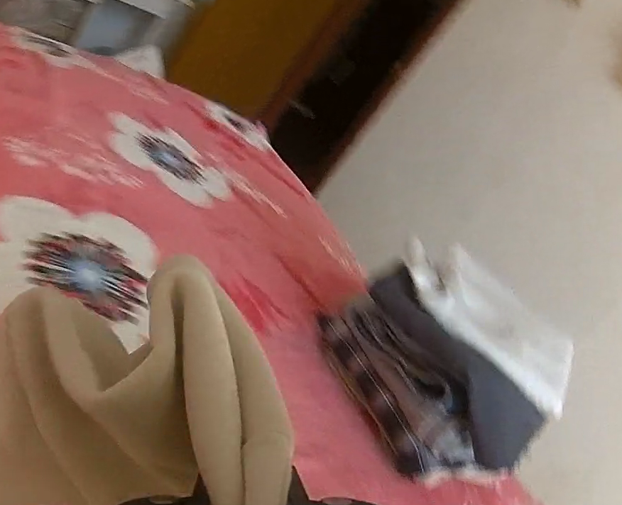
1. Would you say point column 566, row 245 sits under 3 meters away from the camera? Return JSON.
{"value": true}
2. which one closer to camera, point column 346, row 14 or point column 304, row 388? Return JSON.
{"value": "point column 304, row 388"}
3. If you measured from the camera, would point column 474, row 6 or point column 600, row 174 be closer? Return JSON.
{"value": "point column 600, row 174"}
4. Which of point column 585, row 307 and point column 345, row 106 is the camera farther from? Return JSON.
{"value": "point column 345, row 106"}
